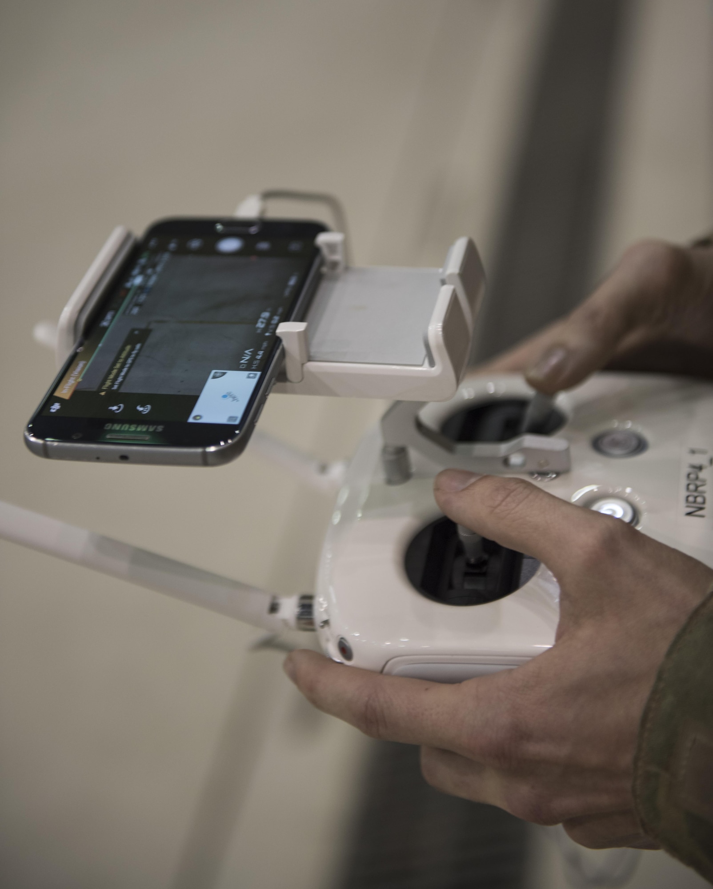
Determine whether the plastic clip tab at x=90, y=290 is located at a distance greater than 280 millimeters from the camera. yes
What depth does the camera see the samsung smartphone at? 454 millimeters
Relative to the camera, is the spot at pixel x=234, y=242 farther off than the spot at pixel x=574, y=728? yes
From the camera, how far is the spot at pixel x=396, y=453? 502 millimeters
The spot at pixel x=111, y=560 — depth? 464 millimeters
